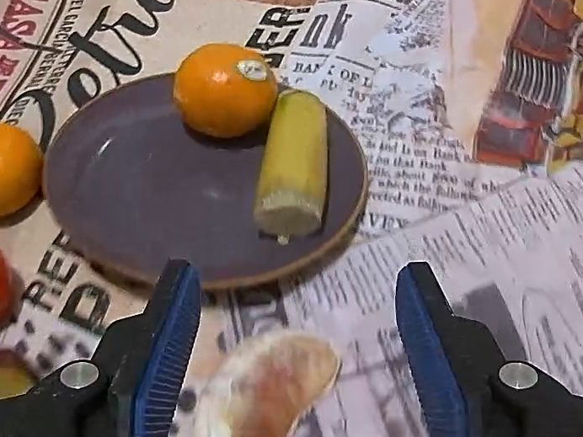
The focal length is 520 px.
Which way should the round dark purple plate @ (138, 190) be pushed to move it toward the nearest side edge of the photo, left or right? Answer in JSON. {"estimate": "left"}
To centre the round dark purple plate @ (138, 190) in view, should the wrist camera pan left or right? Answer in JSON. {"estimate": "left"}
